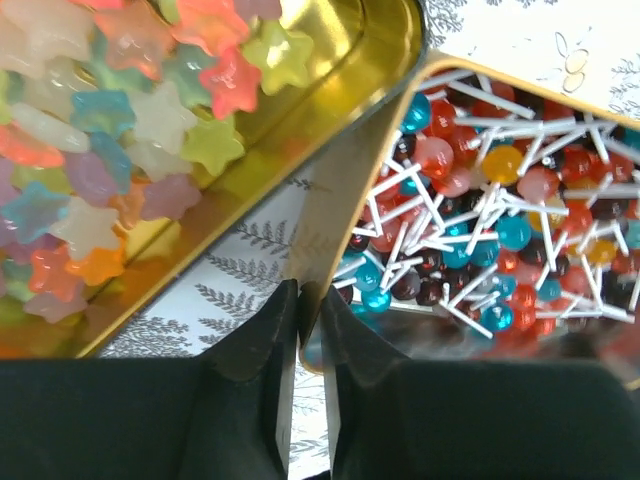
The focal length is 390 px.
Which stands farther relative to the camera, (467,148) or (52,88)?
(467,148)

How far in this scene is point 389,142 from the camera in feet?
0.355

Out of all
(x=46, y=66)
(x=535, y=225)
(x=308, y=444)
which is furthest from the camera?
(x=308, y=444)

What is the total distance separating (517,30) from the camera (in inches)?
5.55

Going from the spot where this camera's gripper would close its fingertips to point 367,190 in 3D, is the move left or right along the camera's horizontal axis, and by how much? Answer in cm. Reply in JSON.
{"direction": "right", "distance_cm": 1.8}

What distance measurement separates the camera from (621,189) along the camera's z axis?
16.1 centimetres

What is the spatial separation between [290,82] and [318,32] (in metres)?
0.018

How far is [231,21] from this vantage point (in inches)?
4.51

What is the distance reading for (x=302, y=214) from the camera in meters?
0.164

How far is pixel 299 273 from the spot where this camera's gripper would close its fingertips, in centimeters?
0.9

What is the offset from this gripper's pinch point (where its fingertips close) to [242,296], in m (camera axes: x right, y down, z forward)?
(-0.031, 0.007, 0.036)

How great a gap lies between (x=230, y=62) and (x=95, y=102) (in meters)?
0.042

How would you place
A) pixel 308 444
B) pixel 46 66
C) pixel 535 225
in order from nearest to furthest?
pixel 46 66
pixel 535 225
pixel 308 444

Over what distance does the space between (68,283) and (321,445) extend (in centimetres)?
20.2

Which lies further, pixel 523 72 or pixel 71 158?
pixel 523 72

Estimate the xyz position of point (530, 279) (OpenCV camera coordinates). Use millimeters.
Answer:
(104, 17, 185)

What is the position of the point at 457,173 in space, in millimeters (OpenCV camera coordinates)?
(54, -26, 145)

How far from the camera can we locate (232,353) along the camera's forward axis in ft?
0.264

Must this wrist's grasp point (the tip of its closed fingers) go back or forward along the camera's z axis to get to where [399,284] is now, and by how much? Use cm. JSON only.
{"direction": "forward", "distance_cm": 2.5}

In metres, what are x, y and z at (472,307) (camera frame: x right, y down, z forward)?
(0.077, 0.031, 0.188)

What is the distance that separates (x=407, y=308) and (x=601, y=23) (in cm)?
13.7

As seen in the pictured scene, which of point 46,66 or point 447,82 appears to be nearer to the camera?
point 46,66

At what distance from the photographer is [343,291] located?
171mm

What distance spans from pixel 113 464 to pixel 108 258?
131 millimetres

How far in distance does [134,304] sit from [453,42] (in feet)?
0.473

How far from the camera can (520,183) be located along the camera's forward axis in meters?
0.153

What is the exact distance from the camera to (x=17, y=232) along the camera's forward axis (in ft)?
0.437
